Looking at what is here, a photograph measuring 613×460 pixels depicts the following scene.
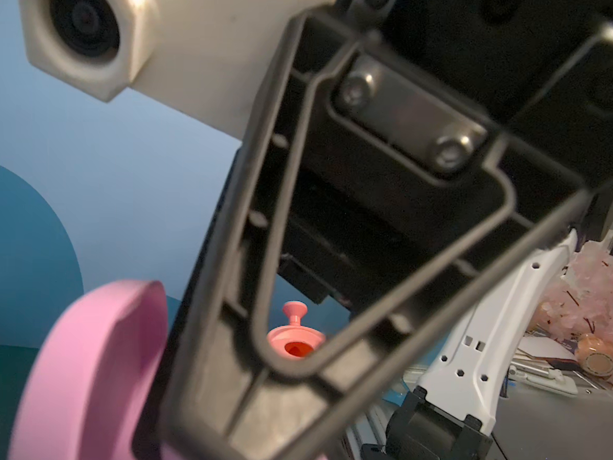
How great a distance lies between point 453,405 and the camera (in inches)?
14.12

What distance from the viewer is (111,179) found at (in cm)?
54.1

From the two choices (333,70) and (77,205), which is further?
(77,205)

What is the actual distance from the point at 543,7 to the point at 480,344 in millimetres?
338

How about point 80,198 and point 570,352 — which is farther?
point 570,352

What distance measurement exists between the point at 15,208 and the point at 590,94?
27.66 inches

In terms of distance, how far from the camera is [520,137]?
0.267 feet

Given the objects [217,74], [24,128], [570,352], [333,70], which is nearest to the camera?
[333,70]

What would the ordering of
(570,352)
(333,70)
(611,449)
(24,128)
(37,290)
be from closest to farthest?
(333,70) → (24,128) → (37,290) → (611,449) → (570,352)

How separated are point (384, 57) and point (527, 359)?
90.1cm

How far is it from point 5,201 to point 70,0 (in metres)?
0.62

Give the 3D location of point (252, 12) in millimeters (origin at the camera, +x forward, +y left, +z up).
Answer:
(98, 16, 54)

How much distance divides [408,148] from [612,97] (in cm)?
3.3

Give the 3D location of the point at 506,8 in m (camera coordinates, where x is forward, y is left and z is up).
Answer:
(0.082, -0.036, 0.039)

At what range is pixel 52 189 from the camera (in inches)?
20.57

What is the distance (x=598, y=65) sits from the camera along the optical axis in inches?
3.07

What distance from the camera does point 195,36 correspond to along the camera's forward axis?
9.9 cm

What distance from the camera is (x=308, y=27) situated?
0.09 meters

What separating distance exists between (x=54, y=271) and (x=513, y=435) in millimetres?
795

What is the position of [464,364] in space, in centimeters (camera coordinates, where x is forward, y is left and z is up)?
(37.0, -14.3, -12.0)

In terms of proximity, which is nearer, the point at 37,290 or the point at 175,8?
the point at 175,8

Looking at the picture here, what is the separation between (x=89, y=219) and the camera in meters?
0.55

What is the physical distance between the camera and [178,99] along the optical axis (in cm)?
10.9
